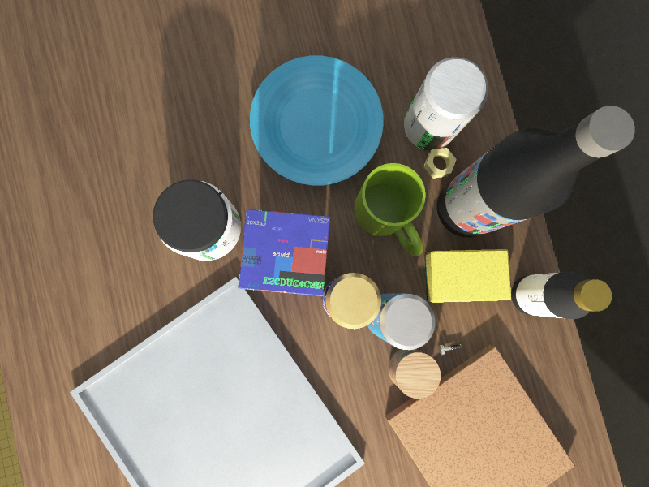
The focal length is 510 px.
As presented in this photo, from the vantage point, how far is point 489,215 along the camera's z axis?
1.607 ft

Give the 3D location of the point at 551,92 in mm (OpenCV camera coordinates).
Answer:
(463, -307, 1036)

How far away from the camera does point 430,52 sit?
64.6 centimetres

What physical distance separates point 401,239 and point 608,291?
0.217 meters

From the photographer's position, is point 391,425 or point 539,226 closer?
point 391,425

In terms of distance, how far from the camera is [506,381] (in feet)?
1.924

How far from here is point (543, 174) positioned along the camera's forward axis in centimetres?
39.7

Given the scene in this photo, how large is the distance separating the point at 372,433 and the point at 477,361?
14.9 centimetres

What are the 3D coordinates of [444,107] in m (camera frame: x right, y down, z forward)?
(0.121, -0.137, 0.512)

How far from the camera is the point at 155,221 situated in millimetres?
516

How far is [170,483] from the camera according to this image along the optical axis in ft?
1.908

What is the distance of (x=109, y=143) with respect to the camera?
621mm

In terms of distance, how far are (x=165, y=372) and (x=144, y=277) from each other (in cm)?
11.5

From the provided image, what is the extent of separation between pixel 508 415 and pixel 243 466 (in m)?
0.310

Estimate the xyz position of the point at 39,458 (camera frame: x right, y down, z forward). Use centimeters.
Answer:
(-32.8, 24.7, 58.2)

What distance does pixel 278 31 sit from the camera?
25.28 inches

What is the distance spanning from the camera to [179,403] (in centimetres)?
59.0

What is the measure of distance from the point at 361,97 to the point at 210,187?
227 millimetres

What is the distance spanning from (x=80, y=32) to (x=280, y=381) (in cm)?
49.7

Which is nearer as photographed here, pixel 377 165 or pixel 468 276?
pixel 468 276
